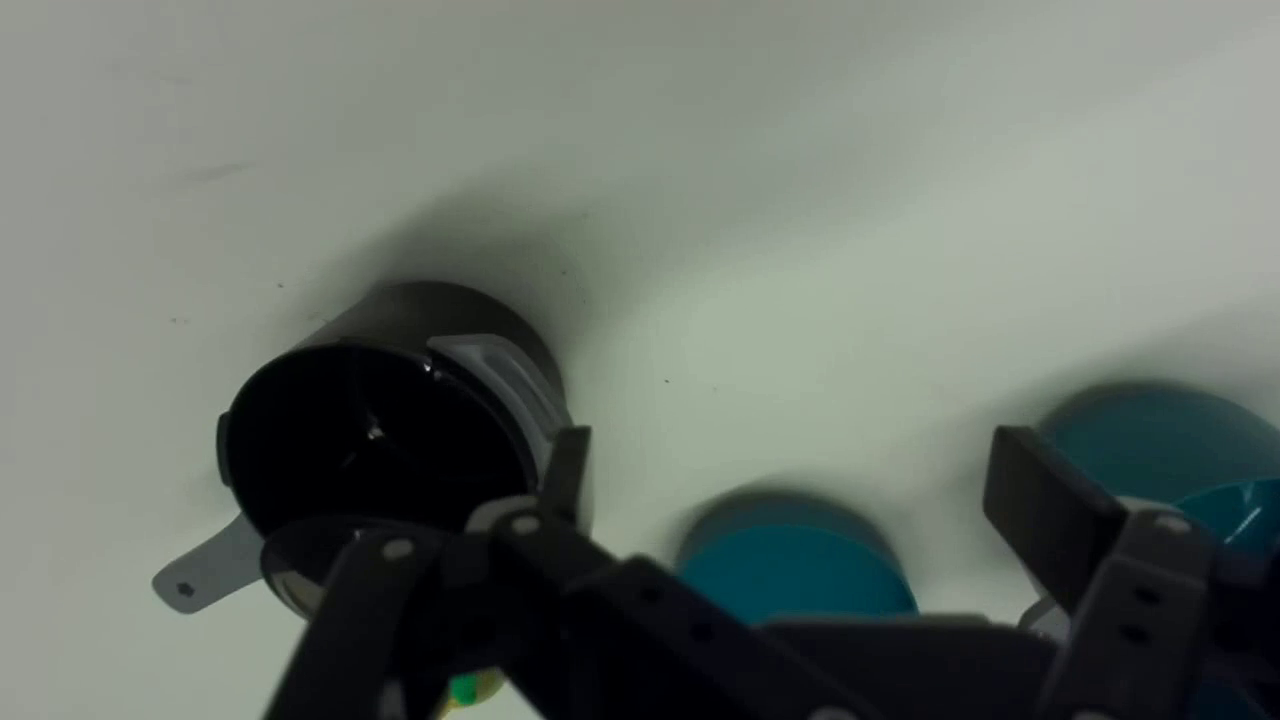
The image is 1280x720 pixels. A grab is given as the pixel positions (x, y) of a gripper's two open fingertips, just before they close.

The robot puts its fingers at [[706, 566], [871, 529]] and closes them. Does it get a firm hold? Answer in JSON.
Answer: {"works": false, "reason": "too_narrow"}

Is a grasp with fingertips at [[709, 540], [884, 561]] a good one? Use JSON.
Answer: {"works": false, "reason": "too_narrow"}

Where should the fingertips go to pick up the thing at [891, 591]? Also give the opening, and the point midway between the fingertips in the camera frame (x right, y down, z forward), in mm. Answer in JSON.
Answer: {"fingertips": [[767, 474], [800, 620]], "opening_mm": 85, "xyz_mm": [67, 89, 346]}

